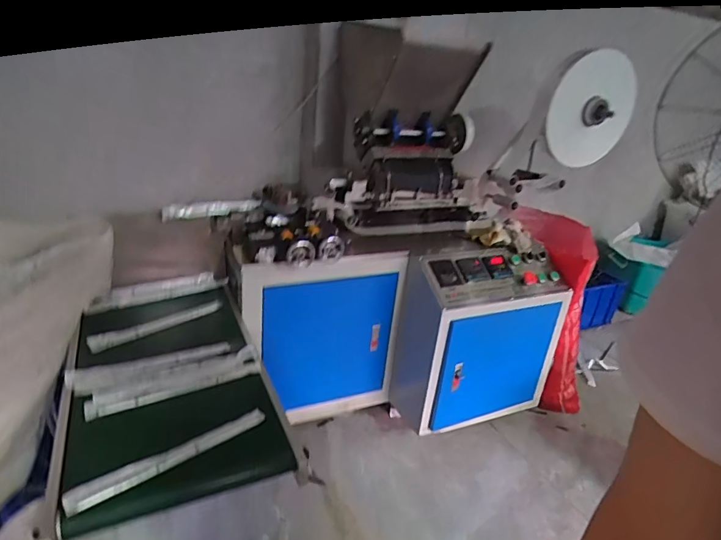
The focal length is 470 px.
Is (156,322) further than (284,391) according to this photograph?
No

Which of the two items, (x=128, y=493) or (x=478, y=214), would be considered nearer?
(x=128, y=493)

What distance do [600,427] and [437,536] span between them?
2.347 feet

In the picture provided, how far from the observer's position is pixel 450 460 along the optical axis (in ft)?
4.45

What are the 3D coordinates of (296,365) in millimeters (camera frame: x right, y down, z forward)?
(-168, 249, 1233)

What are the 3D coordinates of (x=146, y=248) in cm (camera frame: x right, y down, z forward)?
(-50.2, -5.1, 111.2)

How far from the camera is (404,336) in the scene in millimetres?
1321

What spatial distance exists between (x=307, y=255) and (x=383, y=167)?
369mm

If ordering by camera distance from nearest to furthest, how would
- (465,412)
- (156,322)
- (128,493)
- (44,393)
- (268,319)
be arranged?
(128,493) → (44,393) → (156,322) → (268,319) → (465,412)

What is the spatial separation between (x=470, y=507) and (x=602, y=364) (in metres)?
0.90

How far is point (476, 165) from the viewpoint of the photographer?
4.734 ft

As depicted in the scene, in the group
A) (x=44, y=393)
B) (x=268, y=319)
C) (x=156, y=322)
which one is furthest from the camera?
(x=268, y=319)

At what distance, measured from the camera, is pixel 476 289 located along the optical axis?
1183mm

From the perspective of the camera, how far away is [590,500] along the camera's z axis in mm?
1243

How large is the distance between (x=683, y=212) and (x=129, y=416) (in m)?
2.62

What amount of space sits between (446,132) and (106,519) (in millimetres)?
1174

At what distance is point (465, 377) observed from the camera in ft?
3.99

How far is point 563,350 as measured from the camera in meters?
1.43

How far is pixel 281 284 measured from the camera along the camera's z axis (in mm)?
1094

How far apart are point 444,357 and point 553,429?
0.60m

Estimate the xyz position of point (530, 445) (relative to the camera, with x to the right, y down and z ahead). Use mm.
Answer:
(510, 528, 1422)

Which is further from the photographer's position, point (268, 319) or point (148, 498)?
point (268, 319)

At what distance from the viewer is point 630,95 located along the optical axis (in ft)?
4.63
